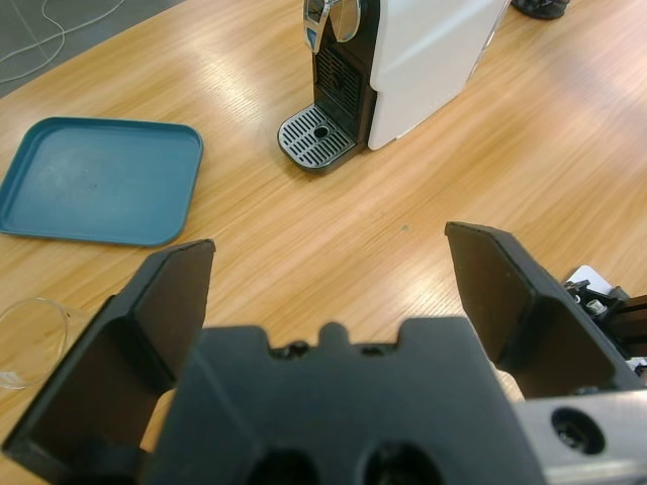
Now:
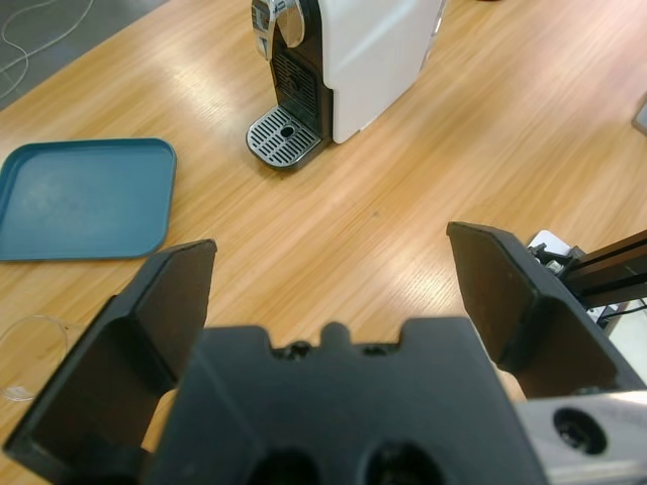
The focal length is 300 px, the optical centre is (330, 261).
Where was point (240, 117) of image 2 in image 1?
[273, 113]
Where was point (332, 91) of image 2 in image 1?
[376, 93]
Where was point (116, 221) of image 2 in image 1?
[134, 206]
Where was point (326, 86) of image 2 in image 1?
[371, 87]
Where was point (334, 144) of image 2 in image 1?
[367, 151]
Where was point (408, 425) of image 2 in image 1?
on the gripper
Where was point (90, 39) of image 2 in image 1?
[128, 23]
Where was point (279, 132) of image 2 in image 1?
[312, 132]
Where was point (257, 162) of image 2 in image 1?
[286, 160]
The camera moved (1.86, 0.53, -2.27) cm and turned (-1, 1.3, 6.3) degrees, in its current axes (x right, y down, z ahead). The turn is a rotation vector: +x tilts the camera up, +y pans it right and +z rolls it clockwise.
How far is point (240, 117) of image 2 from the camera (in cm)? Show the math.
Match in image 1: (273, 113)
Lens distortion: small
Corrected for the turn = (273, 113) rotated by (1, -1.3, -6.3) degrees = (249, 113)
Disparity in x = 249 − 240 = 9 px, too small to triangulate
Depth by eye ≈ 43.3 cm
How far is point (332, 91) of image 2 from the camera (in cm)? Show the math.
Match in image 1: (376, 93)
Lens distortion: small
Corrected for the turn = (376, 93) rotated by (1, -1.3, -6.3) degrees = (350, 83)
Disparity in x = 350 − 332 = 18 px
Pixels from centre = 350 − 330 = 20 px
Depth = (focal length × move right − pixels from centre × move ahead) ÷ disparity = (300 × 1.86 − 20 × (-2.27)) ÷ 18 = (558 − (-45.4)) ÷ 18 = 603.4 ÷ 18 = 33.5 cm
